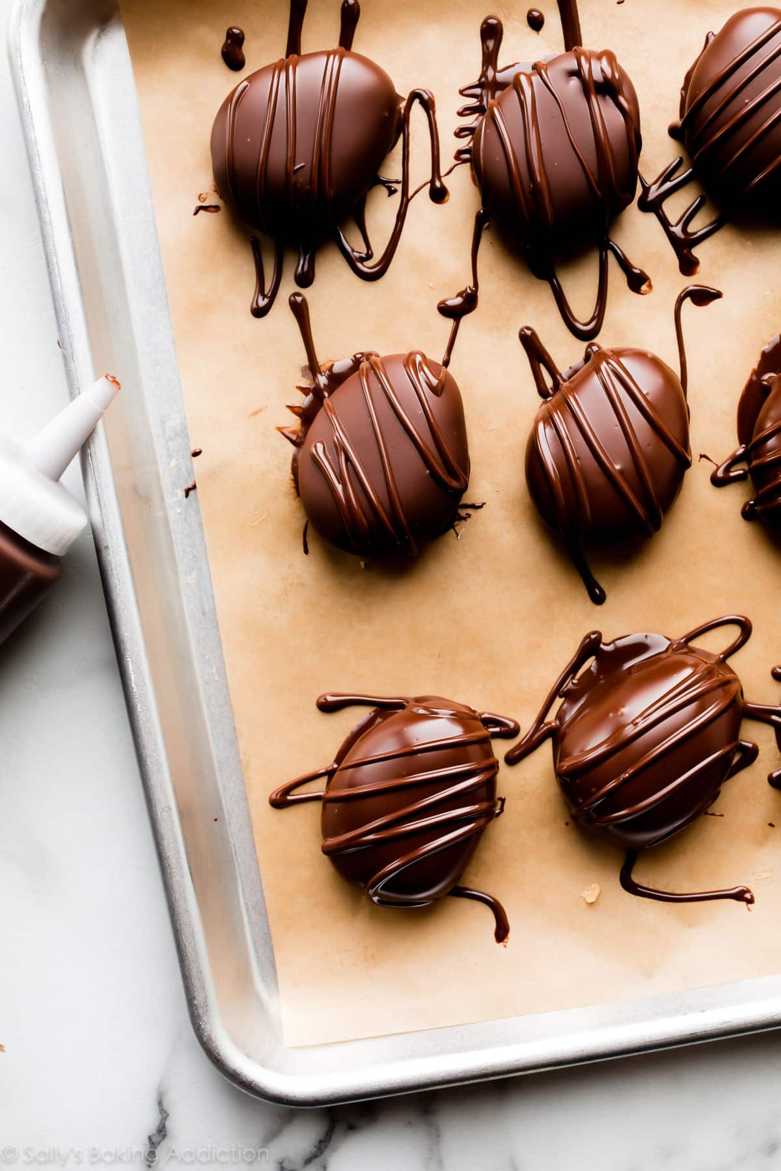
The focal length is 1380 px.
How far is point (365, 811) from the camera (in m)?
0.36
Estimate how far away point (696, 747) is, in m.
0.36
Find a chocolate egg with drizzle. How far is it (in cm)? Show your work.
Pixel: (555, 157)
Opposite edges: (496, 17), (595, 335)
Size in pixels = sqrt((595 - 496)^2 + (335 - 17)^2) = 333 px
Physical size: about 9.0 cm
Distance = focal length * physical size / size in pixels = 1380 * 9.0 / 333 = 37.3 cm
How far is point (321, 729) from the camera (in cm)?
37.7
